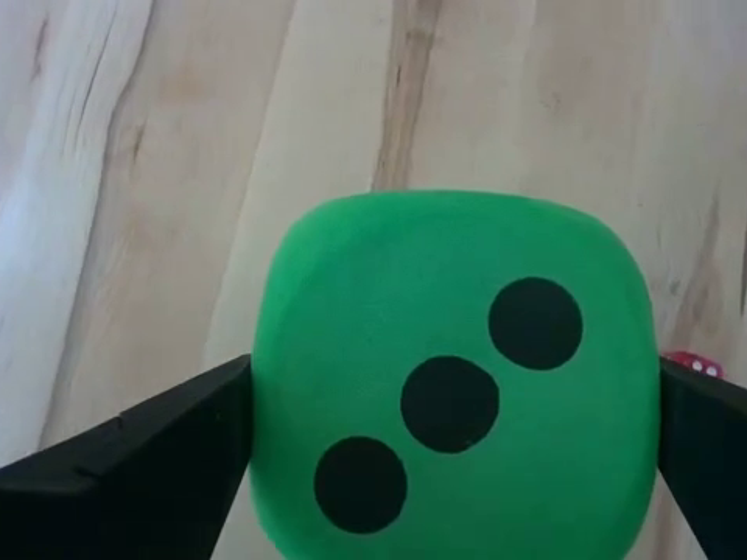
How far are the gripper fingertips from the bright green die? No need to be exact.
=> approximately 17 millimetres
